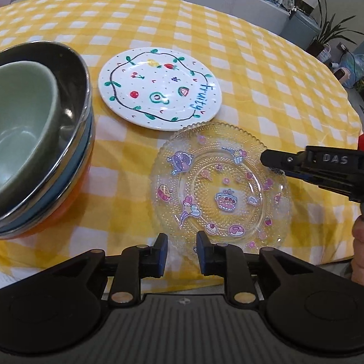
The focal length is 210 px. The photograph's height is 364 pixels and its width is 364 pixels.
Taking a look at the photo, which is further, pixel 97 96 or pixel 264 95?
pixel 264 95

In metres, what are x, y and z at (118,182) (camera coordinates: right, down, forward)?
(-0.054, 0.000, 0.172)

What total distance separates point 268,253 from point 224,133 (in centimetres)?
15.3

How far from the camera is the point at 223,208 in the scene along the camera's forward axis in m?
0.187

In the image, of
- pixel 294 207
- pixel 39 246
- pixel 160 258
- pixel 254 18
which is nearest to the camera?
pixel 160 258

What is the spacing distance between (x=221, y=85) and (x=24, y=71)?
0.776ft

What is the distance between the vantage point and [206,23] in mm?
339

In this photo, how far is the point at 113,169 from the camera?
175mm

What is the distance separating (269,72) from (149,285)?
37.7cm

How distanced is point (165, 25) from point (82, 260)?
38.0cm

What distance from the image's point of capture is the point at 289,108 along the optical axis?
0.947 ft

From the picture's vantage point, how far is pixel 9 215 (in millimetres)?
69

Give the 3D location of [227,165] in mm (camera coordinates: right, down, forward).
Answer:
(46, -17, 206)

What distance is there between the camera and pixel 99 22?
0.852 feet

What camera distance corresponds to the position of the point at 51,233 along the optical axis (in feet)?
0.457

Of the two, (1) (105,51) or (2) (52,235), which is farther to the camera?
(1) (105,51)

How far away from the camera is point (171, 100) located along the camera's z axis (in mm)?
215
